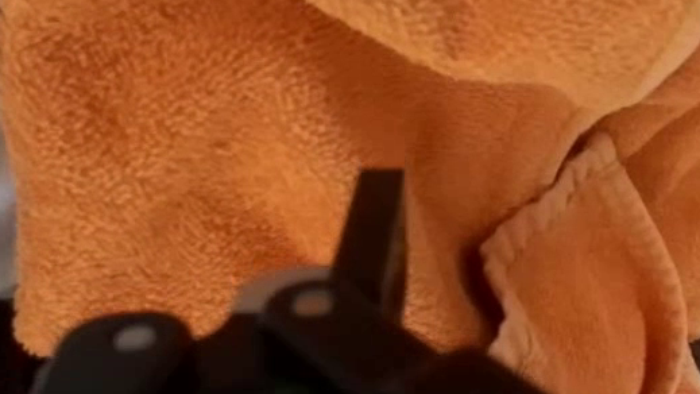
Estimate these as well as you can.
the depth at the spot at <259, 167>?
a: 17 in
b: 8 in
b
Looking at this photo, what's the depth of the spot at <602, 130>?
a: 11 in
b: 8 in
a
The spot at <24, 354> is how far from the spot at <602, 130>?
a: 2 in
b: 4 in
c: 11 in
d: 6 in
d
Estimate how far from the lens the spot at <321, 127> is.
a: 15 in
b: 8 in
c: 3 in
d: 5 in
b
Please compute the straight-line distance between the spot at <532, 18> and the spot at <321, 127>.
a: 2 in
b: 1 in
a
